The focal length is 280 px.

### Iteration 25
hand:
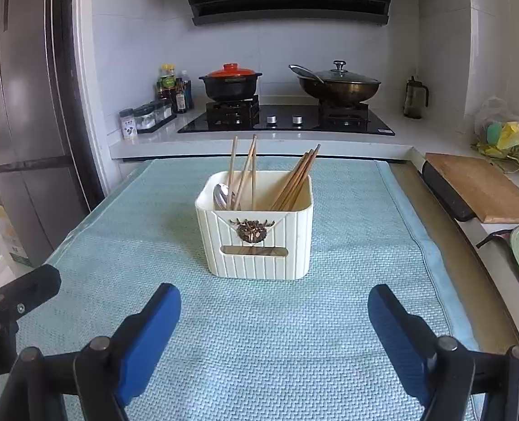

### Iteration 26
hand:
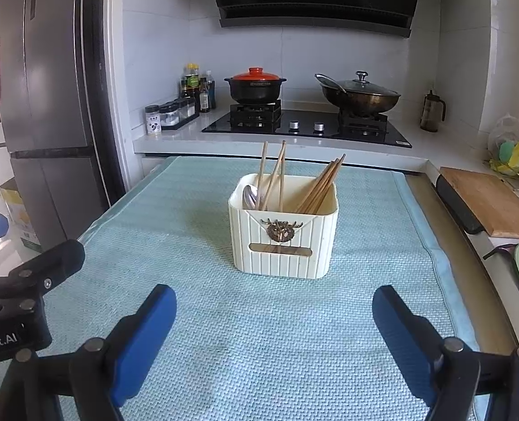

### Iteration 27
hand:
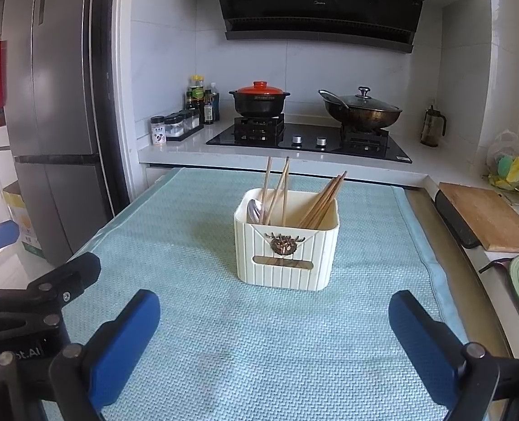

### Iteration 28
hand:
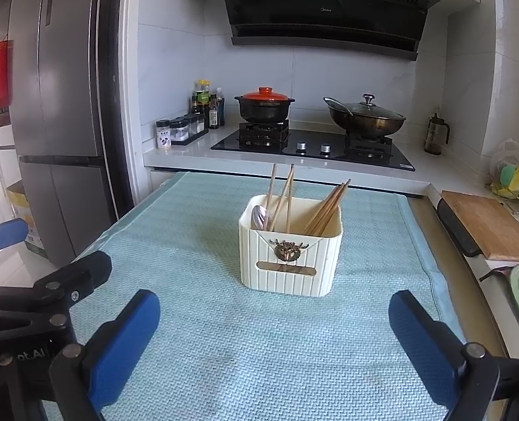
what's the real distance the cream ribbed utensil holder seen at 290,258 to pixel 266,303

Approximately 93 millimeters

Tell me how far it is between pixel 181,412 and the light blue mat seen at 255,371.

Approximately 118 millimeters

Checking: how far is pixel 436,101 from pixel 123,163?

Approximately 1465 millimeters

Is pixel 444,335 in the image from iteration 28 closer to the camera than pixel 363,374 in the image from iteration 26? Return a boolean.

True

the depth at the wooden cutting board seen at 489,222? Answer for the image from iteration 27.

Approximately 479 millimeters

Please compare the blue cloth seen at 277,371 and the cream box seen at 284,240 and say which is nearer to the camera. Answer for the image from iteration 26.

The blue cloth

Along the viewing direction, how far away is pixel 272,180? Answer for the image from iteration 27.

Approximately 850 millimeters

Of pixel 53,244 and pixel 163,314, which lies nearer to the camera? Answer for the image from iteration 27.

Pixel 163,314

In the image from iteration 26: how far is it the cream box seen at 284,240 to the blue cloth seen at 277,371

Approximately 188 millimeters

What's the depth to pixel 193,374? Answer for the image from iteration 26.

Approximately 300 millimeters

